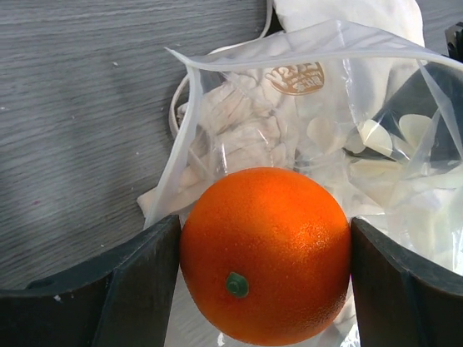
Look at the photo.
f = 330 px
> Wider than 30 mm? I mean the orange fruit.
yes
